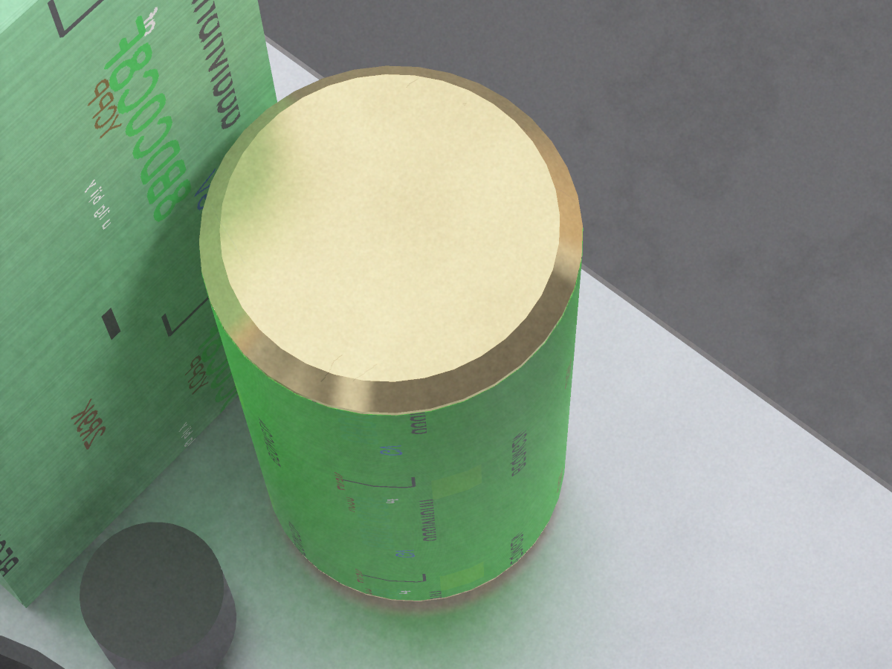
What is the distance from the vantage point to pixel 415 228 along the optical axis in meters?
0.370

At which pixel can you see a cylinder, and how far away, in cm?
(157, 600), 44.8 cm

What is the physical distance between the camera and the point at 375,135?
377mm

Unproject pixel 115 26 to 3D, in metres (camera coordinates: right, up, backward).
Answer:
(-0.051, 0.048, -0.339)

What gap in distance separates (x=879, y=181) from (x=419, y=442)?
0.888 m

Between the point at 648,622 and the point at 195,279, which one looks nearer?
the point at 195,279

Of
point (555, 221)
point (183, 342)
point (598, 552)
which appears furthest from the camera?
point (598, 552)

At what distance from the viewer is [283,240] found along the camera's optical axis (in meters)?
0.370

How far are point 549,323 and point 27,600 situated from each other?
0.525ft

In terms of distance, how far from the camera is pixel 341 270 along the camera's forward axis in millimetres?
368

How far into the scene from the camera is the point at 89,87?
1.133 ft

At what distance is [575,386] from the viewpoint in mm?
489

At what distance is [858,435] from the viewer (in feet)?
3.819

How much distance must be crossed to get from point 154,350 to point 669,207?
0.808m

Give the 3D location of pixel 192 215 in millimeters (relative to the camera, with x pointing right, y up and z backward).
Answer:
(-47, 22, -408)

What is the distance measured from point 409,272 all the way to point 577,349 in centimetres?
13.1

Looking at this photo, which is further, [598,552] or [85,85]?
[598,552]

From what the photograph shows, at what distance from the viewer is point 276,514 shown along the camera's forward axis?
0.472m
